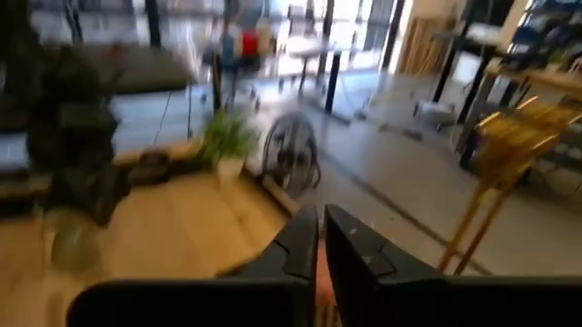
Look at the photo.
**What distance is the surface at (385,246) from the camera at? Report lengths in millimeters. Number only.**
71

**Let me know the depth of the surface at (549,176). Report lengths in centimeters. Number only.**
277.9

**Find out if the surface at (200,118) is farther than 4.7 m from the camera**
No

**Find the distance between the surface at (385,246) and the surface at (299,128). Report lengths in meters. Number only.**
1.881

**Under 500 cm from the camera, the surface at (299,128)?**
Yes

